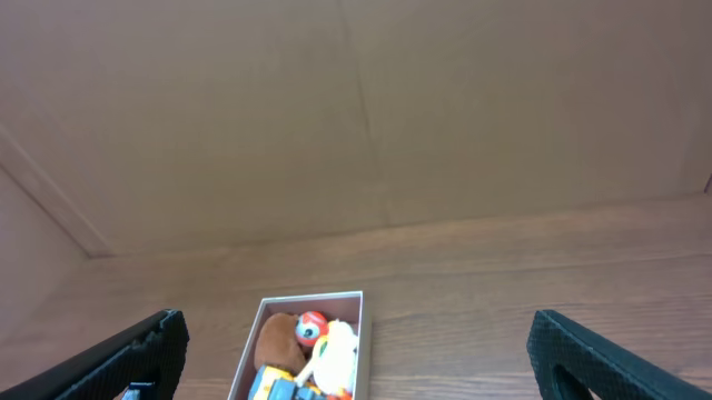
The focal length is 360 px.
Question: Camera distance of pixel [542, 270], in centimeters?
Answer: 68.9 centimeters, roughly.

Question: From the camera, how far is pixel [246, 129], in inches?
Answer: Approximately 30.0 inches.

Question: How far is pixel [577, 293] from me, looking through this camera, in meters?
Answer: It's roughly 0.633 meters from the lens.

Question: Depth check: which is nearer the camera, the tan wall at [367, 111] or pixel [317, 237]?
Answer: Closer: the tan wall at [367, 111]

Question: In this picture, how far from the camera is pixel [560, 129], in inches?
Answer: Depth: 27.4 inches.

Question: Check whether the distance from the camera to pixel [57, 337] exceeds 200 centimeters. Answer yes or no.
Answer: no

